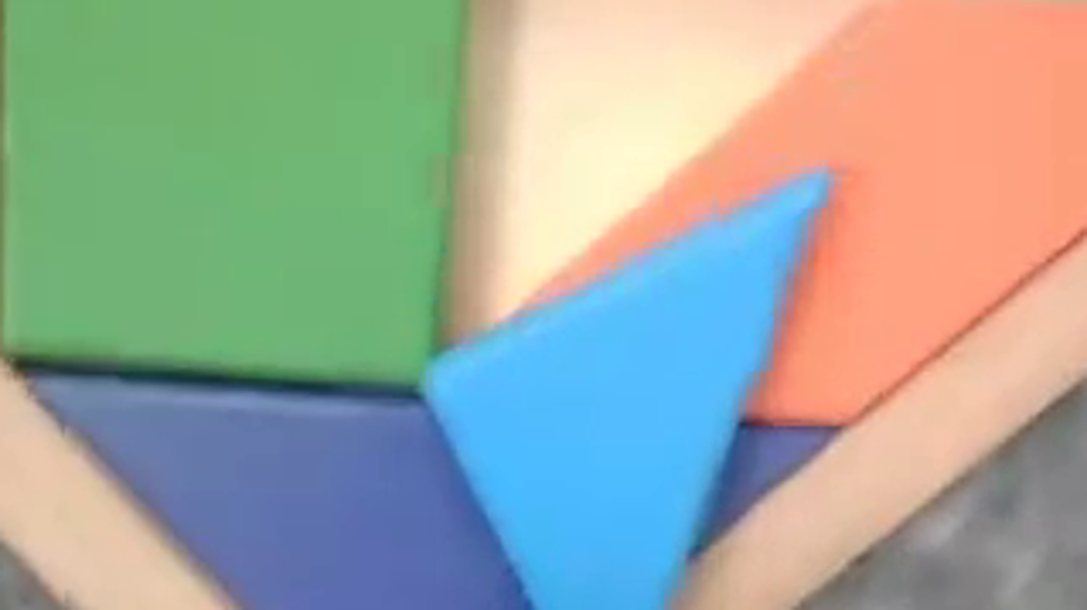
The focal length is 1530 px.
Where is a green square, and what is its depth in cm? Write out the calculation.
Position in the image: (233, 83)
Endpoints: (3, 121), (451, 157)
Size in the image = √((451 - 3)² + (157 - 121)²) = 449 px
Real size ≈ 3.5 cm
Distance from the camera = focal length · real size / size in the image = 1530 · 3.5 / 449 = 11.9 cm
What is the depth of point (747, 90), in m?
0.13
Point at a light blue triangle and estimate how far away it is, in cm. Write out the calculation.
Position in the image: (587, 414)
Endpoints: (448, 354), (723, 456)
Size in the image = √((723 - 448)² + (456 - 354)²) = 293 px
Real size ≈ 2.4 cm
Distance from the camera = focal length · real size / size in the image = 1530 · 2.4 / 293 = 12.5 cm
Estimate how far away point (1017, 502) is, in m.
0.14
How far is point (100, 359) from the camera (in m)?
0.13
